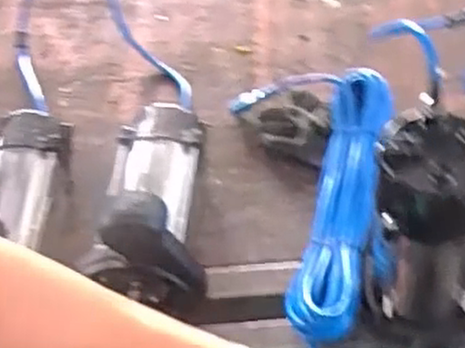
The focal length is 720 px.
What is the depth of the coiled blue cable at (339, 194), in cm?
78.2
